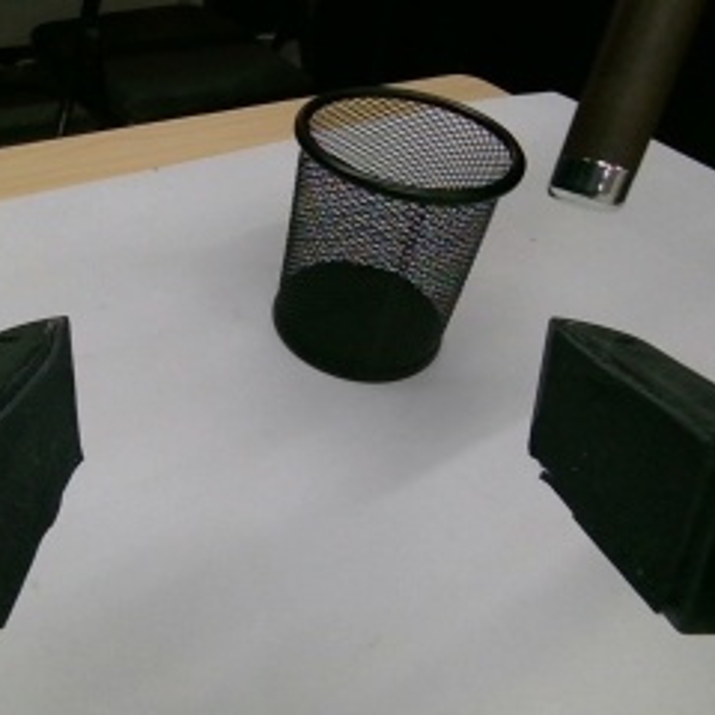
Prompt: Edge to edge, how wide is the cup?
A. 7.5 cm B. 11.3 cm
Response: A. 7.5 cm

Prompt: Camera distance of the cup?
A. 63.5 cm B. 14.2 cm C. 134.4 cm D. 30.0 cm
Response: D. 30.0 cm

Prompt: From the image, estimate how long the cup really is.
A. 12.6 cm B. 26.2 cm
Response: A. 12.6 cm

